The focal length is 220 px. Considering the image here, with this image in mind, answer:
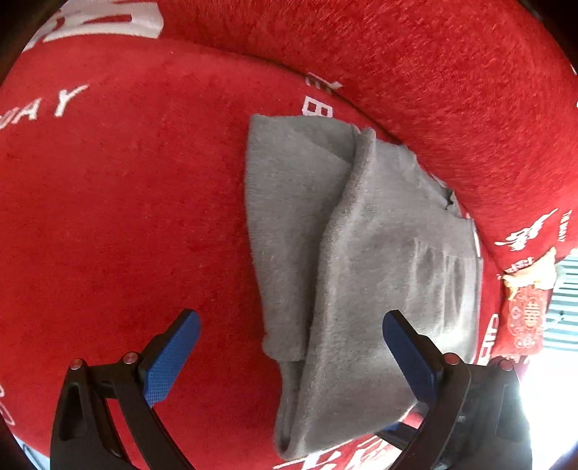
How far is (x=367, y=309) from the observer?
0.488 ft

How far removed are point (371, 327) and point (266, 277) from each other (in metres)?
0.09

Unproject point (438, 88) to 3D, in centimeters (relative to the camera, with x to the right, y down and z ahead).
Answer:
(12.7, -13.6, 12.3)

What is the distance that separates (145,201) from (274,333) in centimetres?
10.6

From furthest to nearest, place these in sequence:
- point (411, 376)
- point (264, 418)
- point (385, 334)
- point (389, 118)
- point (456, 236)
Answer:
point (456, 236), point (389, 118), point (264, 418), point (385, 334), point (411, 376)

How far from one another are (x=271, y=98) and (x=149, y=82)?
0.331ft

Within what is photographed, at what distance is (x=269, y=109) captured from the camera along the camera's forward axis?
15.4 centimetres

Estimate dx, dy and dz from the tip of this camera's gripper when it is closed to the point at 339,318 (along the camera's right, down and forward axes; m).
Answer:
(0.031, 0.011, 0.003)

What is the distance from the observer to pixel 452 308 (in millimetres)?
219

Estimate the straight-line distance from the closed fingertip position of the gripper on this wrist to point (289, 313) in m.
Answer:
0.01

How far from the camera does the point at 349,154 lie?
169 millimetres

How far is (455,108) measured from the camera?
134 millimetres

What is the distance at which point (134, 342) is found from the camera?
100mm

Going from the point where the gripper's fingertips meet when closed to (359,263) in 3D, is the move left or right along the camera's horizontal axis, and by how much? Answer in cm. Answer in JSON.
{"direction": "right", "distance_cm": 4.8}

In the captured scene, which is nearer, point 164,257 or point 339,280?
point 164,257

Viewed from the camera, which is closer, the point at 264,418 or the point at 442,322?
the point at 264,418

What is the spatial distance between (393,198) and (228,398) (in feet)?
0.71

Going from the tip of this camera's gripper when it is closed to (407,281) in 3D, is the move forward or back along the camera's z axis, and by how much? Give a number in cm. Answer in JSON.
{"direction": "forward", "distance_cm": 3.9}

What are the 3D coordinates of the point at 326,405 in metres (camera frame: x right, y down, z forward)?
(0.025, 0.109, 0.123)

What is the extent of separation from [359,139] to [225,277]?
0.15 meters

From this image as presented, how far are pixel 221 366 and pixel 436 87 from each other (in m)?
0.27

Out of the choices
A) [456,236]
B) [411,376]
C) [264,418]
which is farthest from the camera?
[456,236]

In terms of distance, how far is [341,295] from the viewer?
0.14 metres

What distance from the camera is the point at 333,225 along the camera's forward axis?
0.13 metres

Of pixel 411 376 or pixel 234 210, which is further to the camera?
pixel 234 210

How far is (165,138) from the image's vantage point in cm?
11.4

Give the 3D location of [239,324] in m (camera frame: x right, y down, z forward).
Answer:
(-0.032, 0.049, 0.131)
